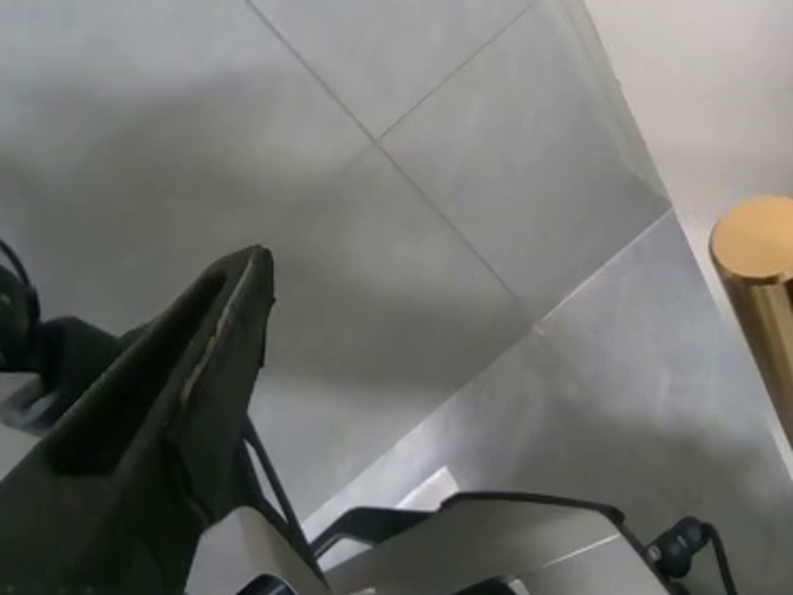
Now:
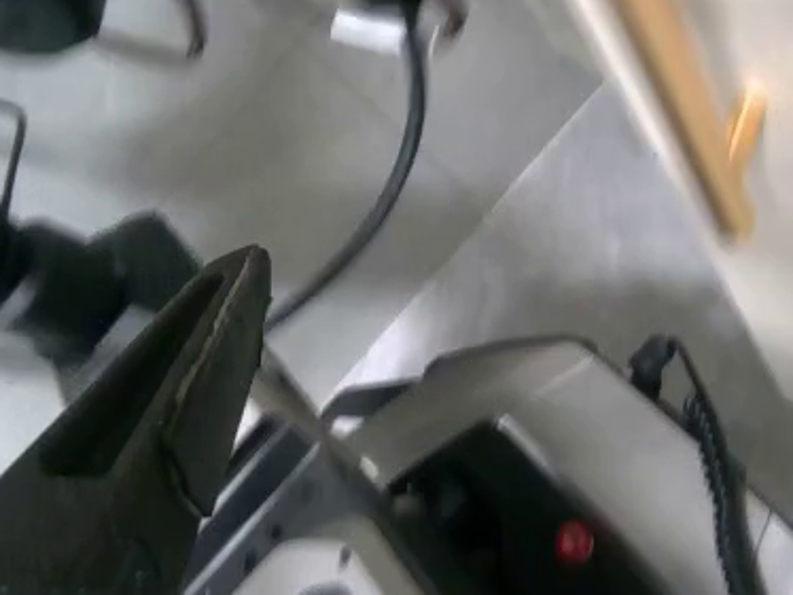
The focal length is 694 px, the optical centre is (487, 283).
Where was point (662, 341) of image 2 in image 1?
[696, 525]
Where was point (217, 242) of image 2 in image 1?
hidden
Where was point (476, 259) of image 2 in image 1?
[517, 367]
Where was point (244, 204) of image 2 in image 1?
[289, 292]
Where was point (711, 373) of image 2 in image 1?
[749, 545]
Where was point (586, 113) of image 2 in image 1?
[650, 236]
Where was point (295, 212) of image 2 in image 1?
[339, 304]
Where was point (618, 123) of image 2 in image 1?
[683, 252]
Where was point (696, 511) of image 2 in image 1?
out of view
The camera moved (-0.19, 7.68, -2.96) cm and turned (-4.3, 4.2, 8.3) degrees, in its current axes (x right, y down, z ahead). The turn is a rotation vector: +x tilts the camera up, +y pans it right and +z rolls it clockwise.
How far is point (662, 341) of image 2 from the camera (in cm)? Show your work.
Same point in image 1: (696, 525)
Lens distortion: small
With the camera's turn undone = (696, 525) rotated by (4.3, -4.2, -8.3) degrees = (665, 436)
Shift in y = 436 - 341 = 95 px
Pixels from centre = 436 - 283 = 153 px
Depth = (focal length * move down - pixels from centre * move ahead) / shift = (694 * 7.68 - 153 * (-2.96)) / 95 = (5329.92 - (-452.88)) / 95 = 5782.8 / 95 = 60.9 cm
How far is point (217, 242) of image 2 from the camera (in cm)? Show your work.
Same point in image 1: hidden, so can't triangulate
Depth by eye ~ 77.9 cm
